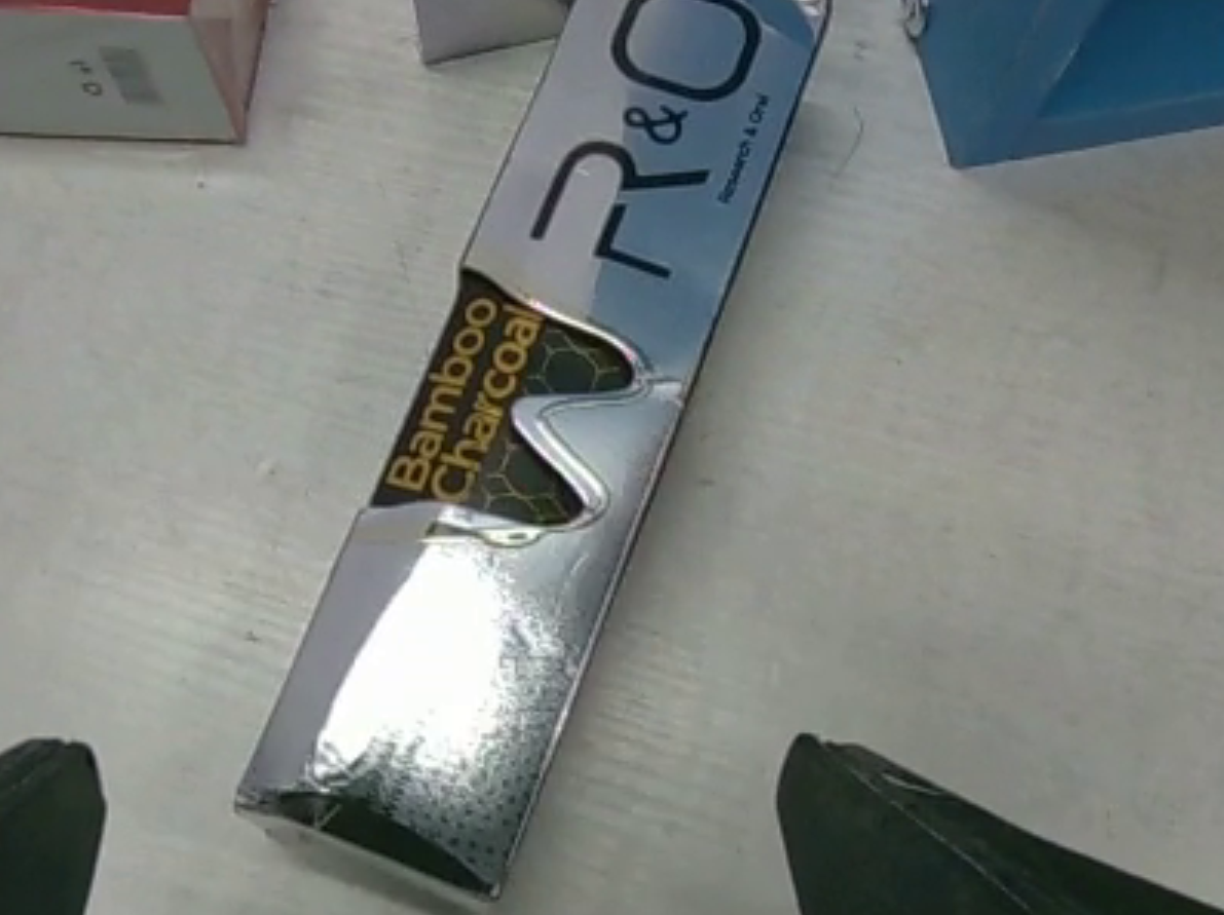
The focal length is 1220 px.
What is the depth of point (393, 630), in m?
0.196
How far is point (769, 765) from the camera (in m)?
0.228
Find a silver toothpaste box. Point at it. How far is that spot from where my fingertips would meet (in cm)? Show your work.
Where the fingertips would meet: pixel (423, 756), depth: about 14.9 cm
Silver toothpaste box: pixel (442, 654), depth: about 19.5 cm
Ahead = object depth - fingertip depth = 19.5 - 14.9 = 4.6 cm
Right of the fingertips: about 0.2 cm
Down from the fingertips: about -1.0 cm
Distance = sqrt(ahead^2 + right^2 + down^2) = sqrt(4.6^2 + 0.2^2 + (-1.0)^2) = 4.7 cm
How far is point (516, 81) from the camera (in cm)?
27.0
